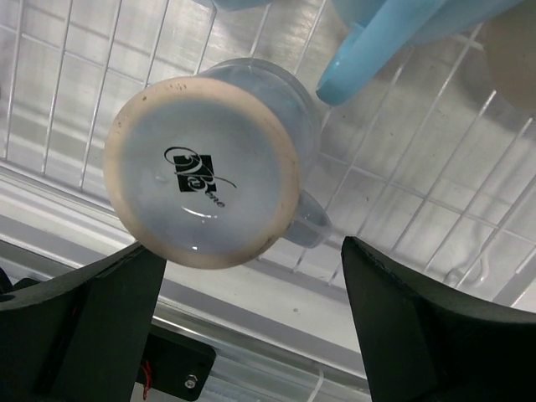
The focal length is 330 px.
how far sideways is the pale blue cup at pixel column 383, row 25 from the tool tip
[centimeters] Format: JSON Use signs: + is right.
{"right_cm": 4.3}
Is the gripper going to be short of the handle at pixel column 371, row 45 even after moving 6 centimetres in the direction it points? Format: JSON
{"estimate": false}
tcp to the pale blue cup at pixel column 383, row 25 along the approach axis, how far
[centimeters] Format: JSON
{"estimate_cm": 2.8}
to reach the handle at pixel column 371, row 45 do the jaws go right? Format: JSON
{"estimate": true}
